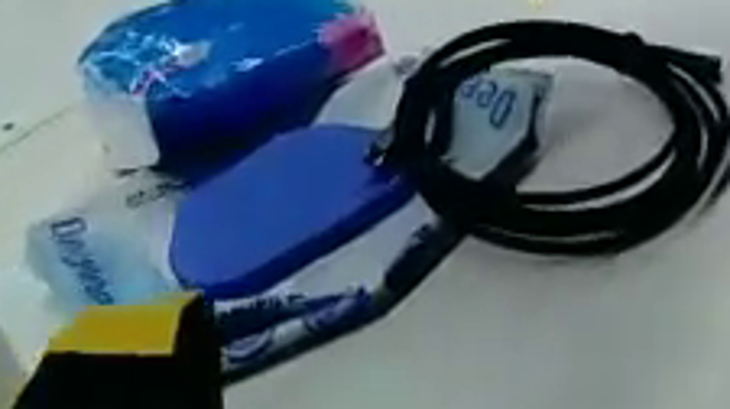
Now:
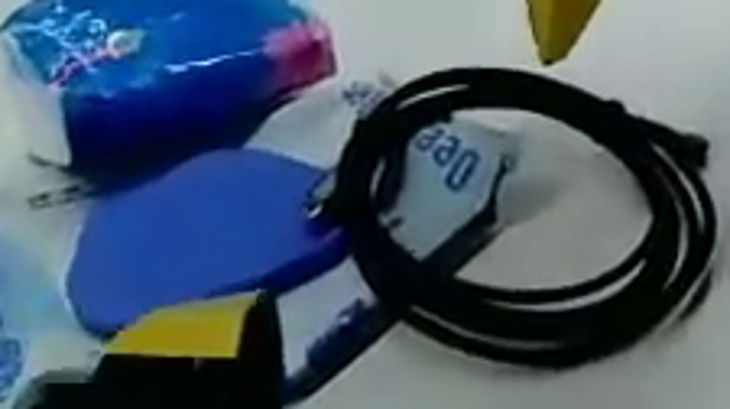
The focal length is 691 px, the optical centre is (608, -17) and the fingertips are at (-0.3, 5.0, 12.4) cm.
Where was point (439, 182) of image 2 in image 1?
[484, 122]
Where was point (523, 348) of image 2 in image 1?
[577, 242]
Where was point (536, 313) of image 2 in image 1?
[584, 210]
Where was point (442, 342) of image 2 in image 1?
[505, 246]
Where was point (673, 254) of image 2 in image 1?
[697, 147]
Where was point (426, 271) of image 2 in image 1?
[488, 190]
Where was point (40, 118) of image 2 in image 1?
[126, 130]
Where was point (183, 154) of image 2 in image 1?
[258, 140]
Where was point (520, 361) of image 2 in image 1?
[575, 253]
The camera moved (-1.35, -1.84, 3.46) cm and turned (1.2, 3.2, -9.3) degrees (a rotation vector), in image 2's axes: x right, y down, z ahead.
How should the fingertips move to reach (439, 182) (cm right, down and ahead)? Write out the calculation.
Match in image 1: (484, 122)
Lens distortion: too large to triangulate
Depth: about 22.9 cm
Right of the camera: about -5.9 cm
Down from the camera: about 6.9 cm
Offset = (right, down, depth) - fingertips = (-5.9, 6.9, 22.9) - (-0.3, 5.0, 12.4) = (-5.6, 1.9, 10.5) cm
If I closed now, would that point be between the fingertips? no
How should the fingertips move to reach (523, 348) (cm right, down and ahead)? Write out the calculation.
Match in image 1: (577, 242)
Lens distortion: too large to triangulate
Depth: about 17.3 cm
Right of the camera: about -2.4 cm
Down from the camera: about 10.2 cm
Offset = (right, down, depth) - fingertips = (-2.4, 10.2, 17.3) - (-0.3, 5.0, 12.4) = (-2.1, 5.2, 4.9) cm
If I closed now, would that point be between the fingertips? no
